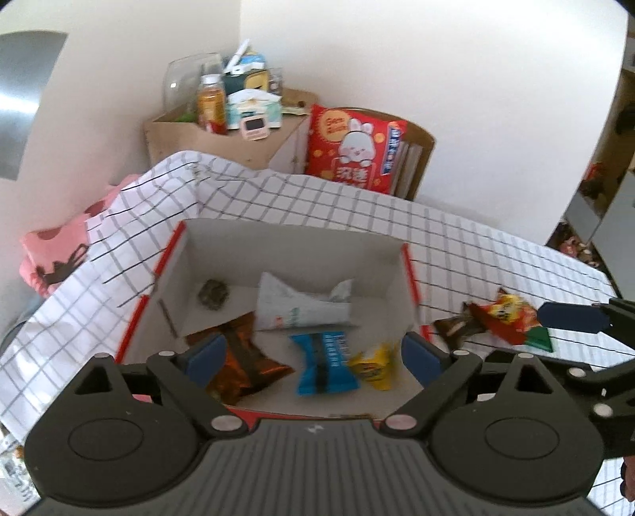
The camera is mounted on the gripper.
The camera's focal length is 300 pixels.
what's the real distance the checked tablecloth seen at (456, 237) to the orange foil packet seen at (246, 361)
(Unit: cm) 46.5 cm
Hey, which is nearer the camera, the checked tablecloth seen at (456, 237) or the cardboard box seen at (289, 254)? The cardboard box
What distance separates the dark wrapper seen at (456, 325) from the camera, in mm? 365 mm
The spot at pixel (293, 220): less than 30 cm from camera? No
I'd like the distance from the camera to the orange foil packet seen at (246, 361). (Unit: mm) 282 mm
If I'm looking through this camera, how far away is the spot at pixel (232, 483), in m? 0.041 m
